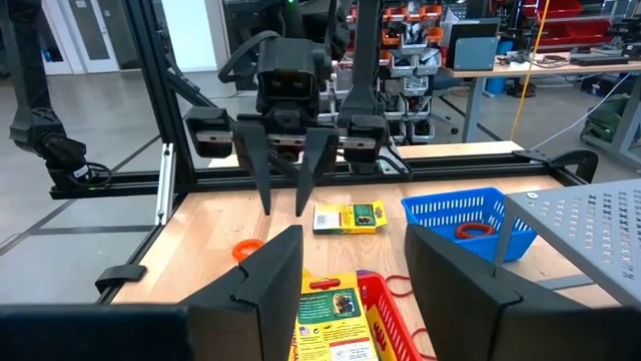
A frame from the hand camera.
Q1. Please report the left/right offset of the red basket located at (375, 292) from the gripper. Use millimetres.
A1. 45 to the right

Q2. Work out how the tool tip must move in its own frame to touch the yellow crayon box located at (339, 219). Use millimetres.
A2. 16 to the right, then 186 down, then 376 forward

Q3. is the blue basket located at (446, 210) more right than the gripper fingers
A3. yes

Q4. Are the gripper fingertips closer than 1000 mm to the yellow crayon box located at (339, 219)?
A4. yes

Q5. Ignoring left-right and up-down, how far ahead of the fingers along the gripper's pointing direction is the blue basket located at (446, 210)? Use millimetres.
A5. 350

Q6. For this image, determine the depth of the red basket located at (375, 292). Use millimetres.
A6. 343

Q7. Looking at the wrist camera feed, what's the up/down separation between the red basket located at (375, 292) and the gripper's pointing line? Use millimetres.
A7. 174 down

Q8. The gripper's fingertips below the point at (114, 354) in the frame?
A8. no

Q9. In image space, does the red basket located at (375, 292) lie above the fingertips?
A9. no

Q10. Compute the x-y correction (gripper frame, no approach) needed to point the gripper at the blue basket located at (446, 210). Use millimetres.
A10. 177 to the right, then 157 down

